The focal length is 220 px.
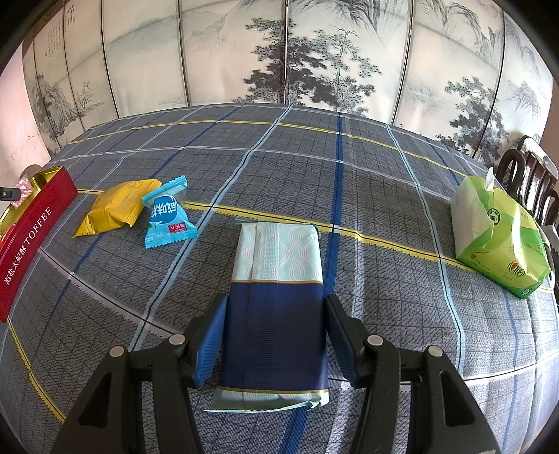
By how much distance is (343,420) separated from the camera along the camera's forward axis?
78 millimetres

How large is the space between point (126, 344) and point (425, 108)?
44.33 inches

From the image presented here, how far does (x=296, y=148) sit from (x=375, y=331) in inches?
8.84

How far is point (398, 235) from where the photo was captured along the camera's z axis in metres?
0.162

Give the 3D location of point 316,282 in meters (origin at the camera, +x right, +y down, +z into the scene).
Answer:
(0.023, 0.023, 0.116)

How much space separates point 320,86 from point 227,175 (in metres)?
0.762

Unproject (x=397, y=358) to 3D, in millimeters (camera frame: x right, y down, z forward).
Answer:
(45, 43, 61)

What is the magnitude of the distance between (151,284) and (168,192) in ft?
0.250

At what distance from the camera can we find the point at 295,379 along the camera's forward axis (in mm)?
84

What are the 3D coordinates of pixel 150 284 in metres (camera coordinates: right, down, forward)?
(-0.088, 0.030, 0.130)

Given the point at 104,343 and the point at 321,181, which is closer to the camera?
the point at 104,343

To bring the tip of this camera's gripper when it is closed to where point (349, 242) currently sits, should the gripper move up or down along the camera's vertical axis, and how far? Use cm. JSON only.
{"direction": "up", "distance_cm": 3.6}

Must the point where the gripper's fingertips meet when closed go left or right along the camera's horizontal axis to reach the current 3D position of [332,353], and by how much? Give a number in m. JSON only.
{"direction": "right", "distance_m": 0.031}

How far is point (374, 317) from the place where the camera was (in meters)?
0.117

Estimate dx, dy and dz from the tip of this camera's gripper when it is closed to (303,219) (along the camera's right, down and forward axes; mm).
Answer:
(21, -54, 41)

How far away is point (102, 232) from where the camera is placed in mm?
160

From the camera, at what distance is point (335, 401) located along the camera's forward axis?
3.39 inches

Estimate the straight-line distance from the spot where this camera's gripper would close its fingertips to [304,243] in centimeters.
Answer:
3.9

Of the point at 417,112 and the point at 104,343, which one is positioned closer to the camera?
the point at 104,343

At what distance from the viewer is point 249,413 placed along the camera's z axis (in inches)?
3.29

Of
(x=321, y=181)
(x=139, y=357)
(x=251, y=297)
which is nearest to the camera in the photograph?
(x=139, y=357)

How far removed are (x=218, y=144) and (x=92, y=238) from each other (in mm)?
196

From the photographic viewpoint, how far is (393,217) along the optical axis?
0.176 m

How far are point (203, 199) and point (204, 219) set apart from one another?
26 millimetres

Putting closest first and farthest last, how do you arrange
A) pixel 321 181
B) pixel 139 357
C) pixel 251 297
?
pixel 139 357
pixel 251 297
pixel 321 181

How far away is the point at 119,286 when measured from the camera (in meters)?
0.127

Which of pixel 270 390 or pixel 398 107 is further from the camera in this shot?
pixel 398 107
